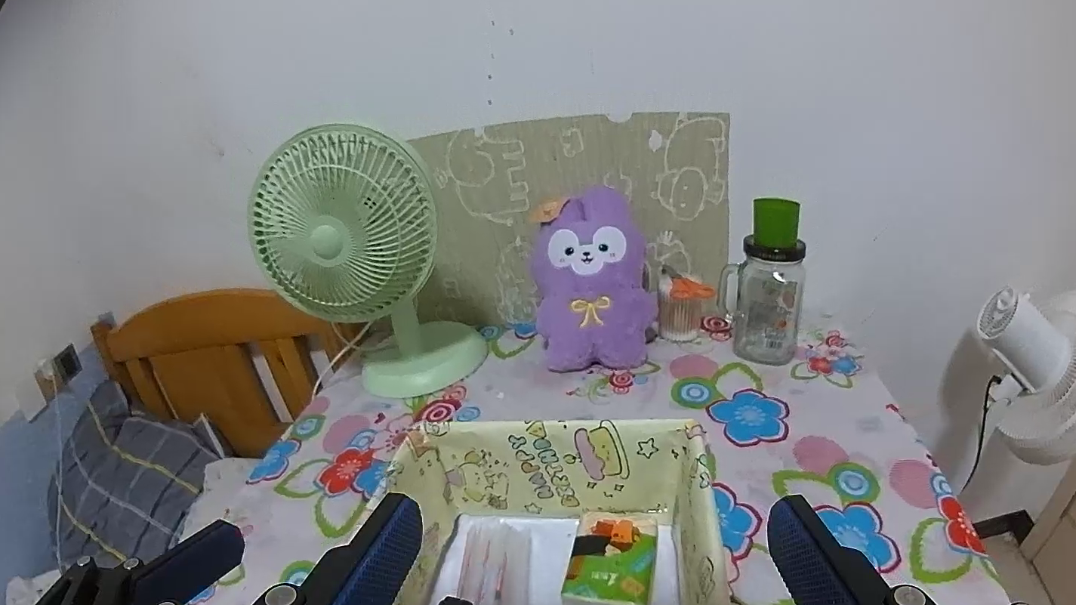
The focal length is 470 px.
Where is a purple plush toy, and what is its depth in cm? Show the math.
Position in the image: (587, 261)
Endpoints: (537, 286), (642, 274)
Apparent size = sqrt((642 - 537)**2 + (286 - 274)**2) = 106 px
Actual size ~ 12.2 cm
Distance from the camera = focal length * actual size / apparent size = 470 * 12.2 / 106 = 54.1 cm
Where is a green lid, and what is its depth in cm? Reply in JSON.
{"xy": [775, 217], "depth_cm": 44.2}
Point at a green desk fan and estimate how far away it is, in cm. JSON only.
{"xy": [343, 220], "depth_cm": 37.3}
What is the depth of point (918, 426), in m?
0.728
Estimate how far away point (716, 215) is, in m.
0.577
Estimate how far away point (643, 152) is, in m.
0.541
